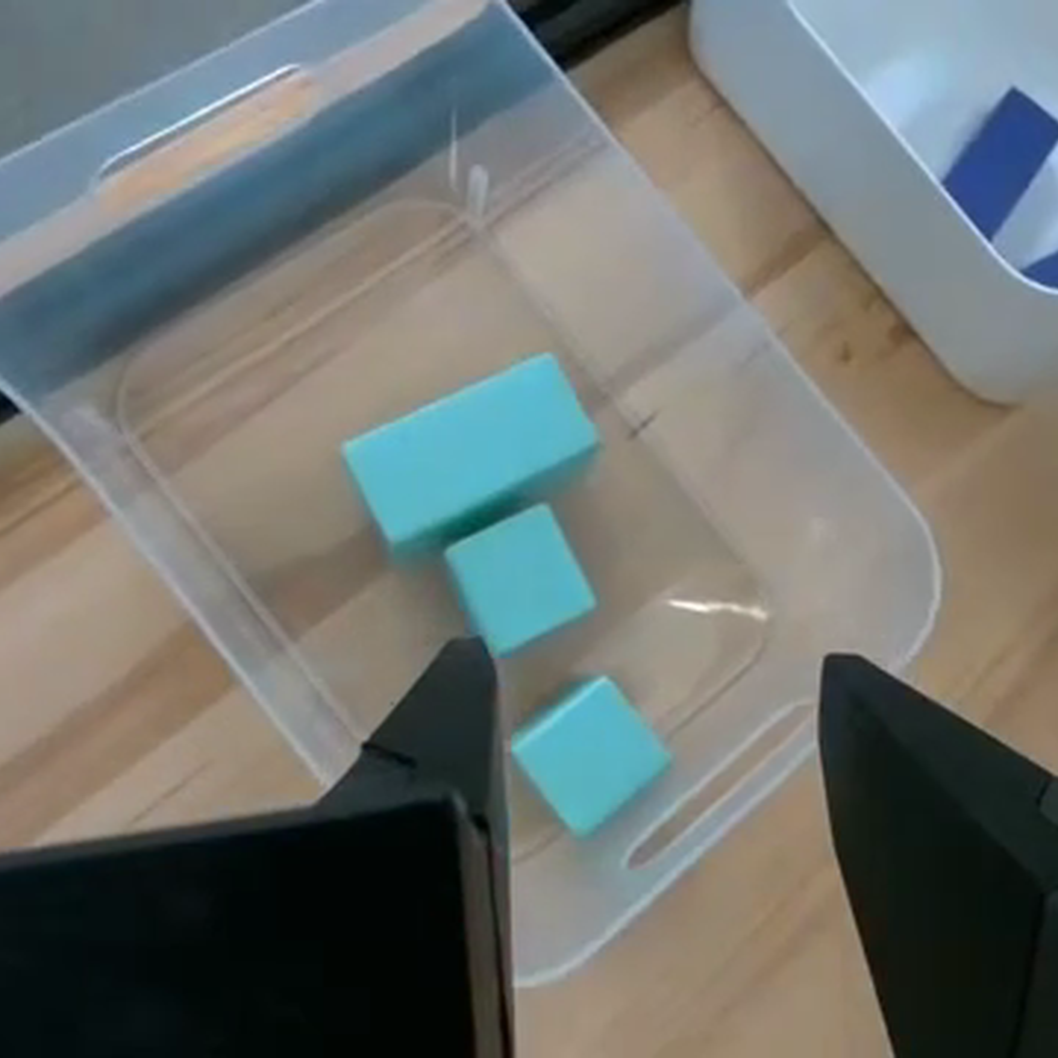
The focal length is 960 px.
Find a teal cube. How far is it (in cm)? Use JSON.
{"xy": [524, 592], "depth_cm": 23.9}
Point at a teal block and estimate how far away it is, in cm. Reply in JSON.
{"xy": [589, 750], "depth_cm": 23.5}
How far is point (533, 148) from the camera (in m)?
0.257
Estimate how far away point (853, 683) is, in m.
0.092
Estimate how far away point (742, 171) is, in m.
0.317
